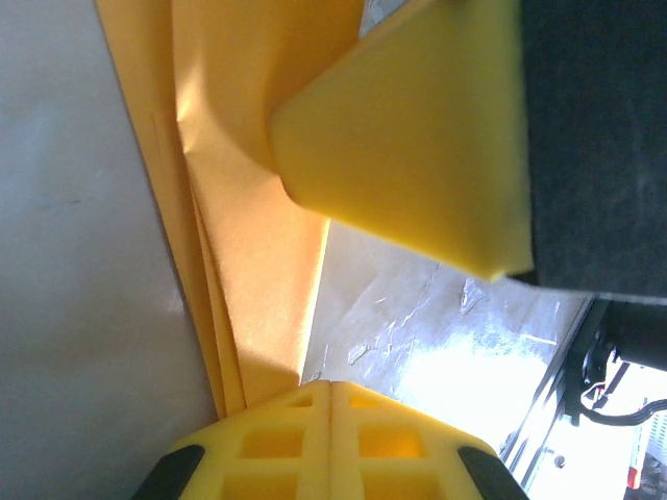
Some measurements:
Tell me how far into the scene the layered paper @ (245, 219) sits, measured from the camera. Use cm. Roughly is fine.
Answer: 7 cm.
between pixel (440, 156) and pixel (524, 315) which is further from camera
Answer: Pixel (524, 315).
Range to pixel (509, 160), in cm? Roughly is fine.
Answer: 4 cm.
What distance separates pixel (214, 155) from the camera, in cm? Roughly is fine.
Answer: 7 cm.
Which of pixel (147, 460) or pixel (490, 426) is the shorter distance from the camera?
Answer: Pixel (147, 460).
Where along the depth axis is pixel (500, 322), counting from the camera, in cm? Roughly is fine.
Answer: 18 cm.
